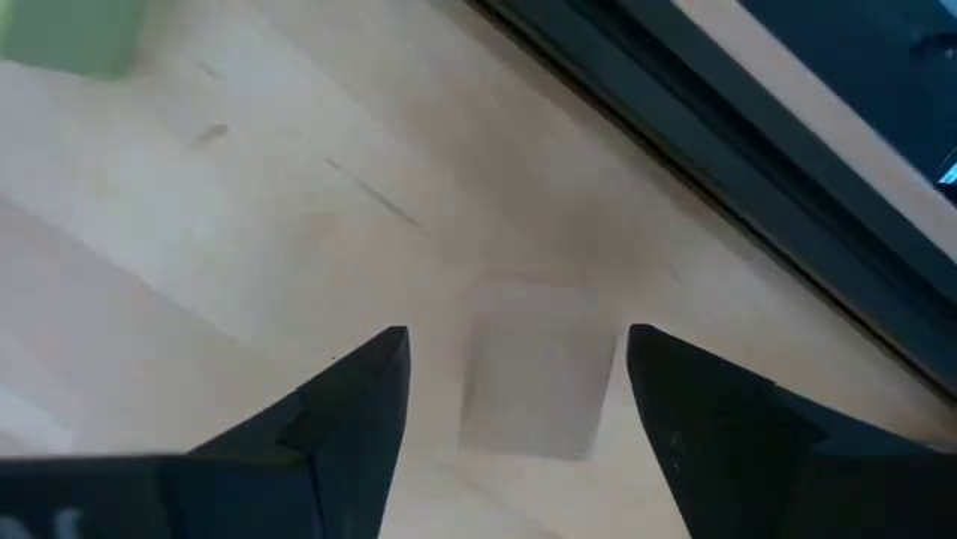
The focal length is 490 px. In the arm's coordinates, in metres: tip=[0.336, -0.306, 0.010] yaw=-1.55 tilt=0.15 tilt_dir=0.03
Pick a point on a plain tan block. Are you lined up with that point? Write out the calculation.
Plain tan block: at (540, 369)
Going straight down, the gripper lands at: (518, 331)
Gap right in the picture: about 0.006 m
Gap up in the picture: about -0.010 m
Picture right, in the arm's axes = (cos(yaw), sin(yaw)) = (cos(-1.55), sin(-1.55)) = (0.021, -1.000)
Picture up, in the arm's axes = (-sin(yaw), cos(yaw)) = (1.000, 0.021)
Move = gap right * picture right + gap up * picture up = 0.006 * (0.021, -1.000) + (-0.010) * (1.000, 0.021) = (-0.010, -0.006) m
New position = tip + move = (0.336, -0.306) + (-0.010, -0.006) = (0.326, -0.312) m
Length of the move = sqrt((-0.010)^2 + (-0.006)^2) = 0.012 m
Lined up (within 0.02 m)? 0.012 < 0.02, so yes
